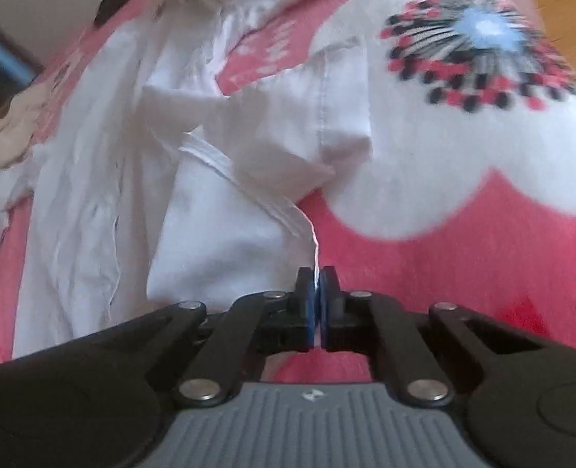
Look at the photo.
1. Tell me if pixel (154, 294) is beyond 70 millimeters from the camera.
yes
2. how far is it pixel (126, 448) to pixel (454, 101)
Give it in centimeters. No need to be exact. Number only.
18
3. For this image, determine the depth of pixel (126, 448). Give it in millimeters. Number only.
46
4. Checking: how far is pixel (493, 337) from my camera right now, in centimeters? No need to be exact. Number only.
8
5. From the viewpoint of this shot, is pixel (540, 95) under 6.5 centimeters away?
no
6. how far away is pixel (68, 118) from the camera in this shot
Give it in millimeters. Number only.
495
